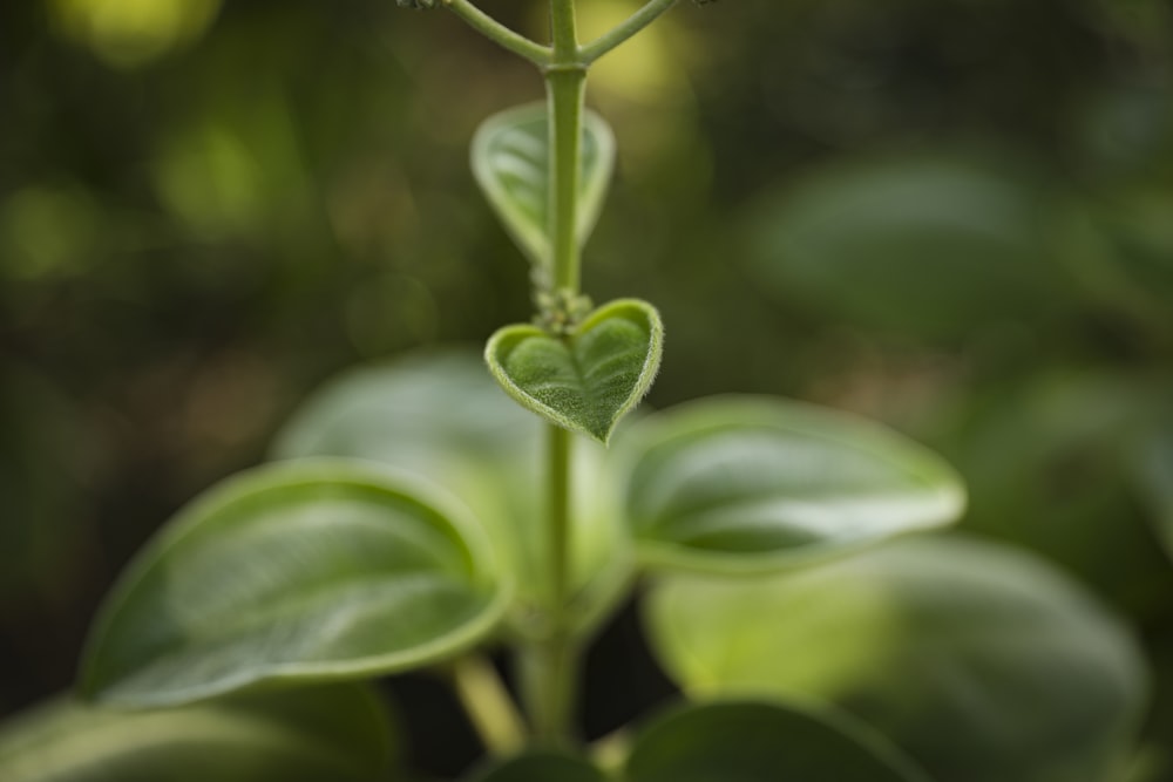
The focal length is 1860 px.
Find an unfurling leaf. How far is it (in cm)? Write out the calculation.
Pixel: (583, 367)
Edges: (499, 381), (660, 351)
Size in the image = sqrt((660 - 499)^2 + (381 - 351)^2) = 164 px
True size ≈ 2.0 cm
Depth = focal length * true size / size in the image = 1860 * 2.0 / 164 = 22.7 cm
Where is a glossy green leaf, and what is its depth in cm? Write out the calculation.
Pixel: (296, 586)
Edges: (92, 636), (486, 544)
Size in the image = sqrt((486 - 92)^2 + (636 - 544)^2) = 405 px
True size ≈ 5.9 cm
Depth = focal length * true size / size in the image = 1860 * 5.9 / 405 = 27.1 cm
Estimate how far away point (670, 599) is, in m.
0.331
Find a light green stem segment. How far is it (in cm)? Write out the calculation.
Pixel: (564, 171)
Edges: (564, 291), (569, 66)
Size in the image = sqrt((569 - 564)^2 + (291 - 66)^2) = 225 px
True size ≈ 2.8 cm
Depth = focal length * true size / size in the image = 1860 * 2.8 / 225 = 23.1 cm
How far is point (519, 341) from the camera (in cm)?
23.6
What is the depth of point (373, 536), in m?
0.281
